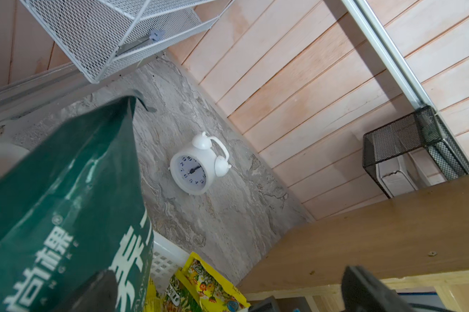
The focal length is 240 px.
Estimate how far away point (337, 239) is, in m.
0.401
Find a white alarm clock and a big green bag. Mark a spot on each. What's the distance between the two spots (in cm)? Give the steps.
White alarm clock: at (196, 165), depth ≈ 43.3 cm
Big green bag: at (58, 223), depth ≈ 8.2 cm
Offset in the image plane ≈ 1.8 cm
Depth offset = 43.3 - 8.2 = 35.1 cm
Distance = sqrt(offset in the image plane^2 + depth offset^2) = sqrt(1.8^2 + 35.1^2) = 35.1 cm
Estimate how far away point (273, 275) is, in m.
0.401
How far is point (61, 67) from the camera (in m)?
0.444
